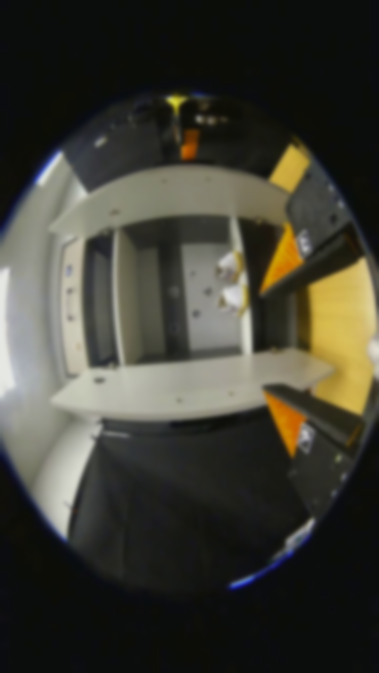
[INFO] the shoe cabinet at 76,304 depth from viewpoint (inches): 17.0
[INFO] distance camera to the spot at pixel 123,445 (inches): 33.2
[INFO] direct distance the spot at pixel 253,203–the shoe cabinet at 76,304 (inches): 27.3
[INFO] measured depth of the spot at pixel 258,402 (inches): 9.0
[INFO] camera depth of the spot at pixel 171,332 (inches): 28.0
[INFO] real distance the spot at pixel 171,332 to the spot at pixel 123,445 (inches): 33.0
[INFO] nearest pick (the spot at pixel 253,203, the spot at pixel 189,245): spot at pixel 253,203
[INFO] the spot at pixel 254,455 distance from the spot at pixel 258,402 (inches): 31.3
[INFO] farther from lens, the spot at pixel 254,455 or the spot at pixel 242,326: spot at pixel 254,455
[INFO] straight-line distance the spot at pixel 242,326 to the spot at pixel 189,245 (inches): 17.6
